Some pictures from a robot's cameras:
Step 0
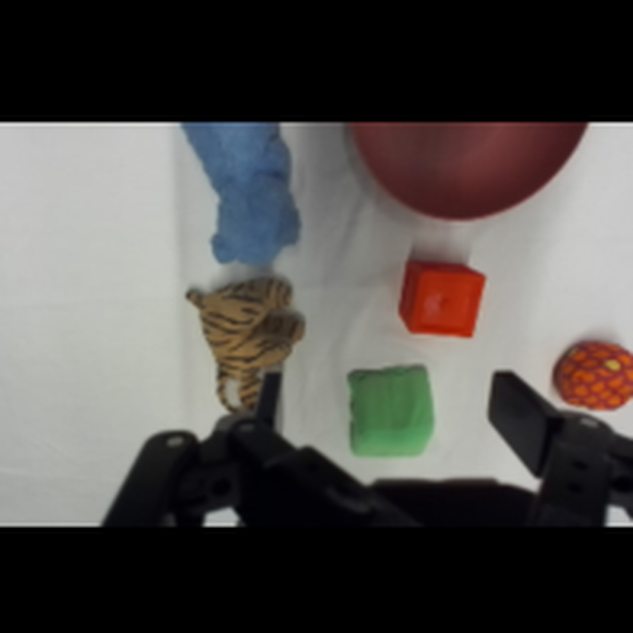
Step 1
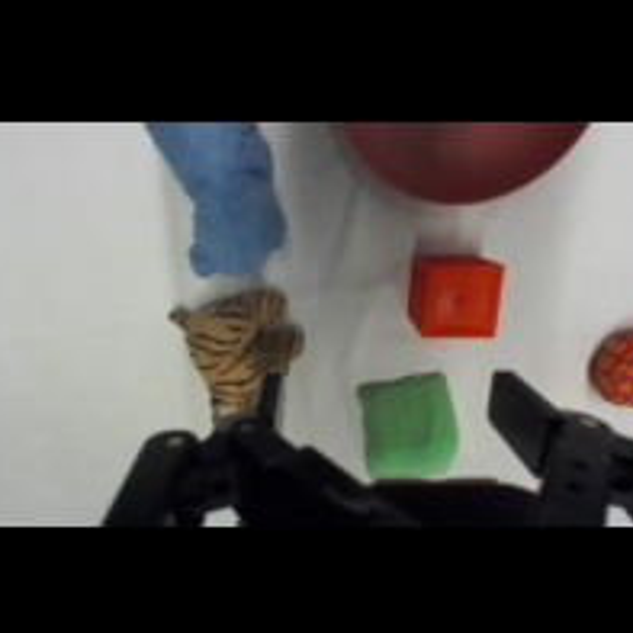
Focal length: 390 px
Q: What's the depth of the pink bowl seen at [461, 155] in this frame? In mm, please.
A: 304
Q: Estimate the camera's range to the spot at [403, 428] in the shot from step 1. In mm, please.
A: 334
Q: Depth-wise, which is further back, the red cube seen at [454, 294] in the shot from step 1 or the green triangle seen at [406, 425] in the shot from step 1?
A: green triangle
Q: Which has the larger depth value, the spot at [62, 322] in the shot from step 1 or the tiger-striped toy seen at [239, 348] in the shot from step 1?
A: spot at [62, 322] in the shot from step 1
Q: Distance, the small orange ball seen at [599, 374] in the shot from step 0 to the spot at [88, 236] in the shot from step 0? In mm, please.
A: 499
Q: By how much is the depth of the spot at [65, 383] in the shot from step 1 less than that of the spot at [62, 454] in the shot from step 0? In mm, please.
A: 81
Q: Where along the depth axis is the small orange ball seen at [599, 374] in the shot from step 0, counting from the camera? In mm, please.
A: 359
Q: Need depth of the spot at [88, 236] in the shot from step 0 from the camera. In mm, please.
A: 375
